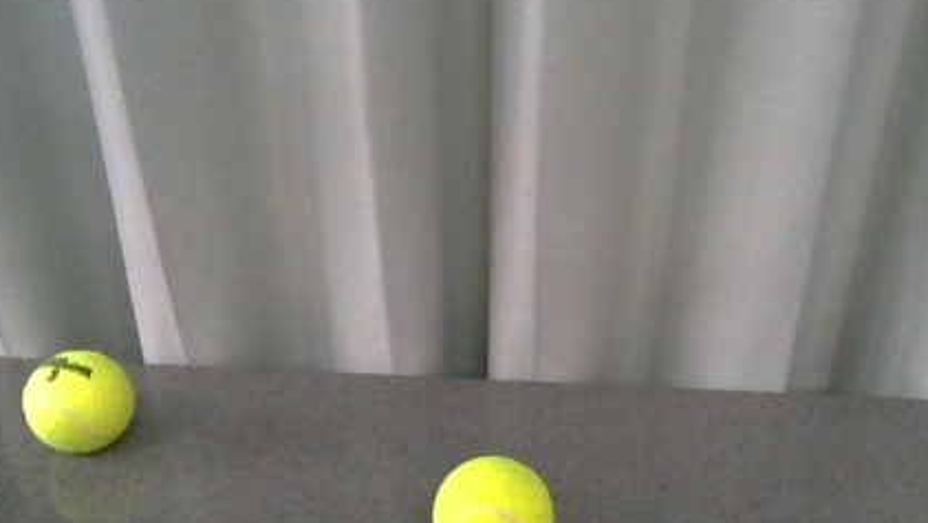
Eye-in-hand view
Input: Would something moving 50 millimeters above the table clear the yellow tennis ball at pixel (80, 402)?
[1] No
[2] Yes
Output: [1]
